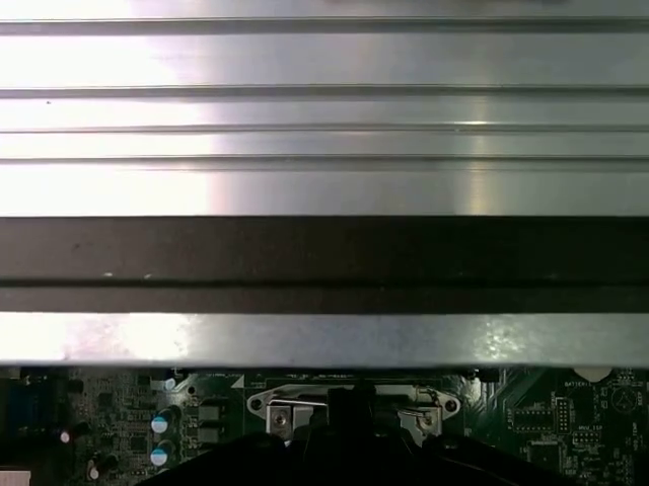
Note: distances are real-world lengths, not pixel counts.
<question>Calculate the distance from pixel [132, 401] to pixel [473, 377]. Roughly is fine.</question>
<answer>0.17 m</answer>
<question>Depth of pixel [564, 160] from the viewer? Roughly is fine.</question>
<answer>0.23 m</answer>
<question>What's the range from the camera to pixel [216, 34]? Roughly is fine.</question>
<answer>0.22 m</answer>
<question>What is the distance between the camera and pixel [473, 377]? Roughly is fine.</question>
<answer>0.20 m</answer>
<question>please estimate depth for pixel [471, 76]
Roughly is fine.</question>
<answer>0.22 m</answer>
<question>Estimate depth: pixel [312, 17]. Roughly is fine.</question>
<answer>0.23 m</answer>
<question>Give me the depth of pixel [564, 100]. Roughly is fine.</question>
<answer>0.22 m</answer>
